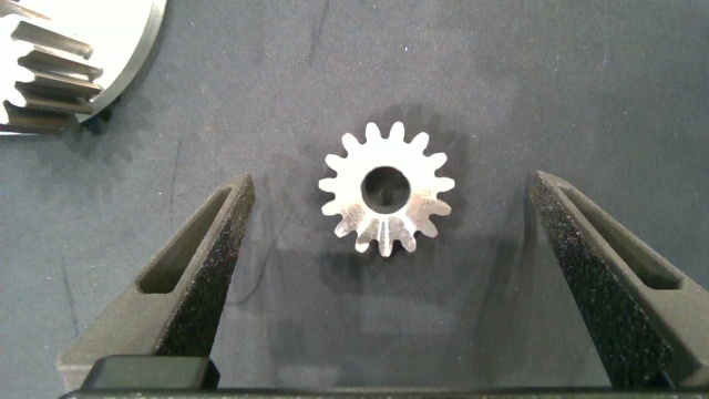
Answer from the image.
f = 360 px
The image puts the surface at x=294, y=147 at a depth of 137 millimeters.
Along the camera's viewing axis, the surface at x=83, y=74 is 127 millimeters out.
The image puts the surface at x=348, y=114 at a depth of 133 millimeters.
